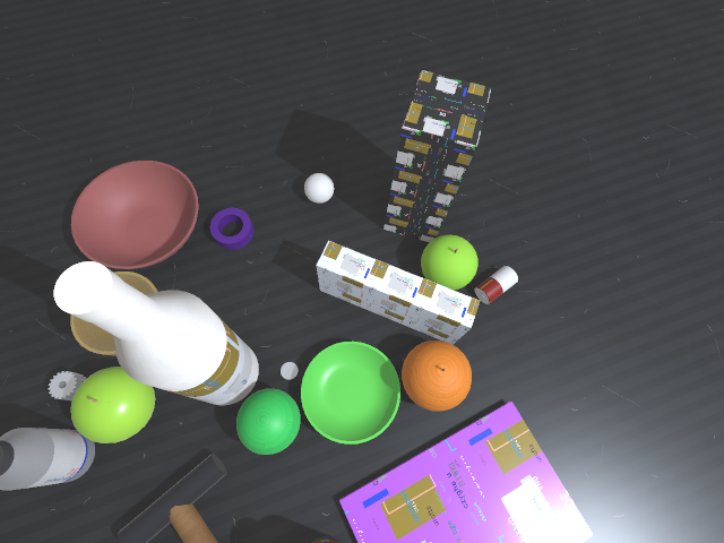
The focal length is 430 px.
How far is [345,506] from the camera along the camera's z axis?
1.494 ft

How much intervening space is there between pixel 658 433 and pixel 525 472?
0.565 ft

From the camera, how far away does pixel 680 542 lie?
1.526 ft

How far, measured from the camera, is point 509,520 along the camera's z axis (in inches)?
17.96

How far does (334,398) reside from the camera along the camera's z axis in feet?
1.647

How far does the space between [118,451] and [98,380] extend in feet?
0.313

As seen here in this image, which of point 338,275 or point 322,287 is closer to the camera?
point 338,275

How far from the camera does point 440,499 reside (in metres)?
0.461

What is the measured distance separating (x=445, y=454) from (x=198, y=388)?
27.3cm

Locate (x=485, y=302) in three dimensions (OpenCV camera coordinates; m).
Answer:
(0.156, 0.039, 0.546)

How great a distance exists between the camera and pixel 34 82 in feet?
2.159

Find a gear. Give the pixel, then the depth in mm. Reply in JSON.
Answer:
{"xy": [66, 385], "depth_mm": 479}

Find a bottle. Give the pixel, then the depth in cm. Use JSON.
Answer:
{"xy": [162, 335], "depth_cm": 29.5}

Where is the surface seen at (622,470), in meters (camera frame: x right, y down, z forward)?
(0.293, 0.223, 0.489)

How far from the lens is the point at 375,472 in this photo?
47.9 centimetres

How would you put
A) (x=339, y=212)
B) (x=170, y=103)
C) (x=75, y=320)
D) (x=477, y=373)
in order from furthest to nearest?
(x=170, y=103), (x=339, y=212), (x=477, y=373), (x=75, y=320)

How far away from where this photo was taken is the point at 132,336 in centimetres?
27.7

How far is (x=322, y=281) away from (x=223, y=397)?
166 mm

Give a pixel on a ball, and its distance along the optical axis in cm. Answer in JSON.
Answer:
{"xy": [268, 421], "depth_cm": 43.2}

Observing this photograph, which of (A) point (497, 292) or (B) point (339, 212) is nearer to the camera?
(A) point (497, 292)
